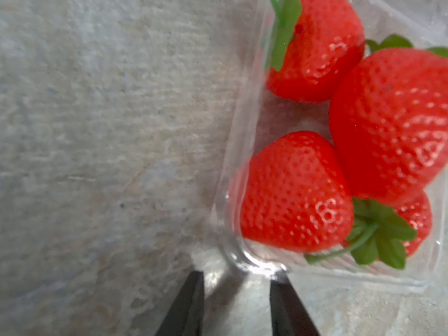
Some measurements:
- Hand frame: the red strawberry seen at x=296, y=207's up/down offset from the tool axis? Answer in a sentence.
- To line the gripper up with the red strawberry seen at x=296, y=207 in its own frame, it must move 3.0 cm up.
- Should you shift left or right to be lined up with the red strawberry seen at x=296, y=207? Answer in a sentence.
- In the photo, the red strawberry seen at x=296, y=207 is found to the right of the gripper.
